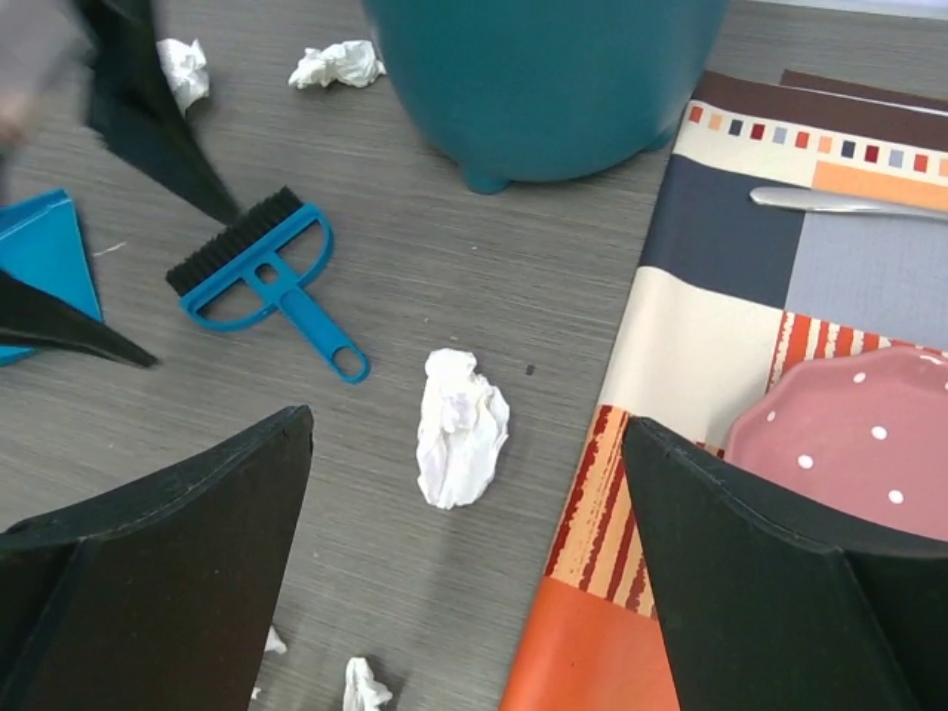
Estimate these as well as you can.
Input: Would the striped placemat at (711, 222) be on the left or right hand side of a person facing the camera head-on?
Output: left
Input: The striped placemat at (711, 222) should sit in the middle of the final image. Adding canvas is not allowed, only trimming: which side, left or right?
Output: left
